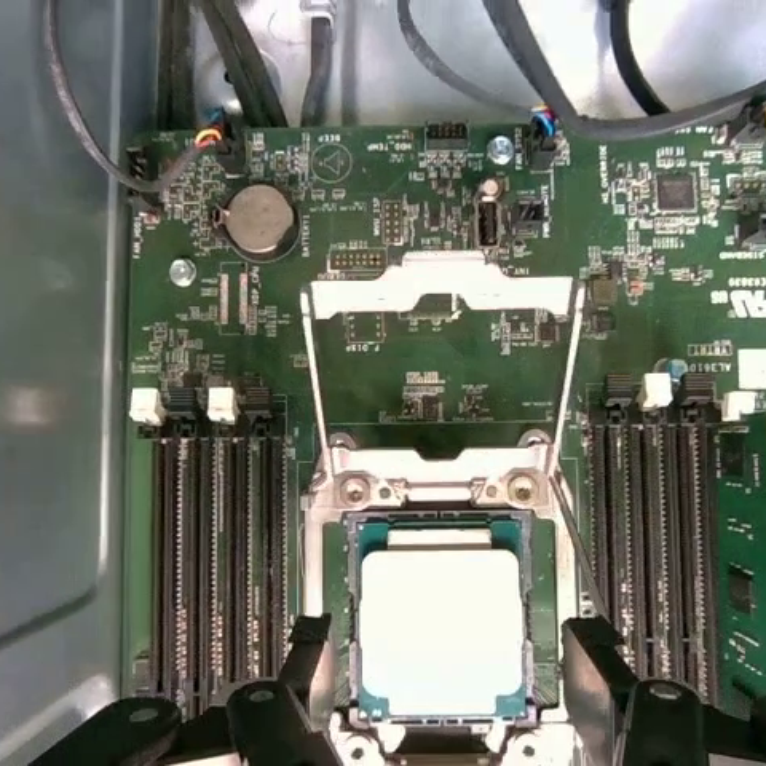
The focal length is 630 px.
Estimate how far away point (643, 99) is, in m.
0.193
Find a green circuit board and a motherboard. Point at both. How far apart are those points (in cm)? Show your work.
Green circuit board: at (645, 219), depth: about 18.6 cm
Motherboard: at (439, 351), depth: about 18.4 cm
Gap across the image: about 7.3 cm
Depth gap = 18.6 - 18.4 = 0.2 cm
Distance = sqrt(gap across the image^2 + depth gap^2) = sqrt(7.3^2 + 0.2^2) = 7.3 cm
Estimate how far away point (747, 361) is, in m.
0.183
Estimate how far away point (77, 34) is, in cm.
16.4
